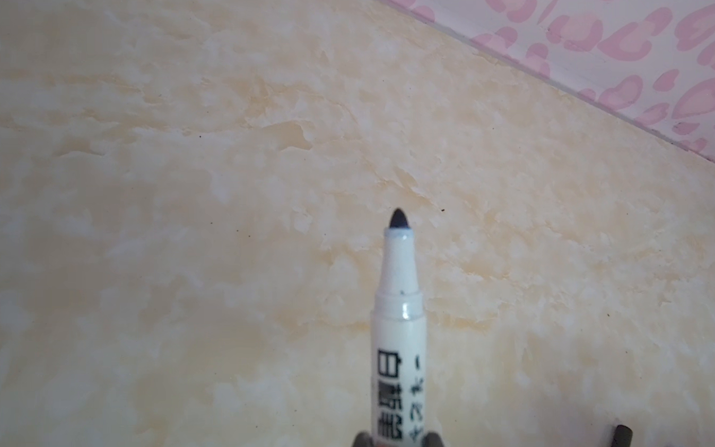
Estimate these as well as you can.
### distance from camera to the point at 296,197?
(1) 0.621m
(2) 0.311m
(2) 0.311m

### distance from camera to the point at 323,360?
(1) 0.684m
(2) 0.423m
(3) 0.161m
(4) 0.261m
(4) 0.261m

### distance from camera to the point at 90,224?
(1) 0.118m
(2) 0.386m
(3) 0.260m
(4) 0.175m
(3) 0.260m

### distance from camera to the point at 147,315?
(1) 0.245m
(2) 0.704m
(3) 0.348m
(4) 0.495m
(1) 0.245m

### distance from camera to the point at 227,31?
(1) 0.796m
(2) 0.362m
(2) 0.362m

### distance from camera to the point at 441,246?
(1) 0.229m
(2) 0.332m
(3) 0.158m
(2) 0.332m

